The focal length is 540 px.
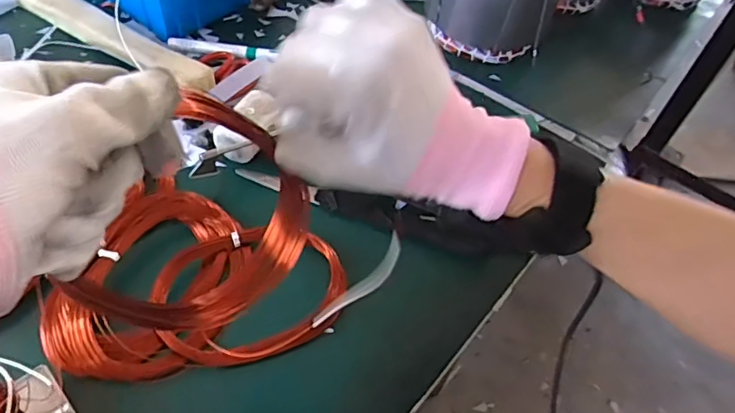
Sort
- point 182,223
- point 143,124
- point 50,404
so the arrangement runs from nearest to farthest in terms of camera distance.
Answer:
point 143,124
point 50,404
point 182,223

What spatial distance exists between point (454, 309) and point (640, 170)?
1.17m

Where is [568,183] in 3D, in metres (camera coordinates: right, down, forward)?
(0.097, -0.012, 0.280)

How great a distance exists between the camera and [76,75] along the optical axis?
181 millimetres

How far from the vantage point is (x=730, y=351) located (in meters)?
0.31

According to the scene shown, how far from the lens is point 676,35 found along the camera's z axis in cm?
80.0

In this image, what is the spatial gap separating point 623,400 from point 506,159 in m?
1.15

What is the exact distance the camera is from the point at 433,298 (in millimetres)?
490

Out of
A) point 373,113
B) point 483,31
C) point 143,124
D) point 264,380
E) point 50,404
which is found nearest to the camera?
point 143,124

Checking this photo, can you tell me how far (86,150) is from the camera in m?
0.15

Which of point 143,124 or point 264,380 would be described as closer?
point 143,124

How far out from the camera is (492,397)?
4.020 feet

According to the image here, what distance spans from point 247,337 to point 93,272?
0.14 m

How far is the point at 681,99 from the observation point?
1.23 m

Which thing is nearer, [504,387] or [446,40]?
[446,40]

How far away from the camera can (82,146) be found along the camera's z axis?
0.15 meters

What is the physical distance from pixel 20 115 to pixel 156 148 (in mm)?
57

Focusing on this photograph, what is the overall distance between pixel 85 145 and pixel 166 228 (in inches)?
13.10

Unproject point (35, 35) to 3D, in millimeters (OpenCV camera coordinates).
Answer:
(-419, -215, 624)

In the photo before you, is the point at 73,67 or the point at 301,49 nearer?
the point at 73,67

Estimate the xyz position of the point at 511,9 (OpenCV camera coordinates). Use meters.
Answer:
(0.158, -0.222, 0.614)

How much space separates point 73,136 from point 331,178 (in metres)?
0.13

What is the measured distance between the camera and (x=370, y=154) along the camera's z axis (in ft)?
0.84
